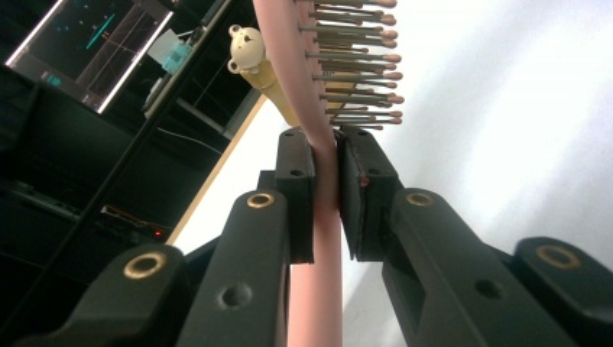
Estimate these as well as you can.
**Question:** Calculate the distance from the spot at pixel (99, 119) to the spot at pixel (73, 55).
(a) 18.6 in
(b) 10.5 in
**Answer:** b

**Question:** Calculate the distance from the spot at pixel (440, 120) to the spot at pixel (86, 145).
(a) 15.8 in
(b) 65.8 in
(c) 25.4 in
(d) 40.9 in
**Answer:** b

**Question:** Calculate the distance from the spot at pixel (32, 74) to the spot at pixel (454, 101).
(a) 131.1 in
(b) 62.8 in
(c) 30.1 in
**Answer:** b

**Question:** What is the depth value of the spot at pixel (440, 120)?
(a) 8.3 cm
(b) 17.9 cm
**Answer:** b

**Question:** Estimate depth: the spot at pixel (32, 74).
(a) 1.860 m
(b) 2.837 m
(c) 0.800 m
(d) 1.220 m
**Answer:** d

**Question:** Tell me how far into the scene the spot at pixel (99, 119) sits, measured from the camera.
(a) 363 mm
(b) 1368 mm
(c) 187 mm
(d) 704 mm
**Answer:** b

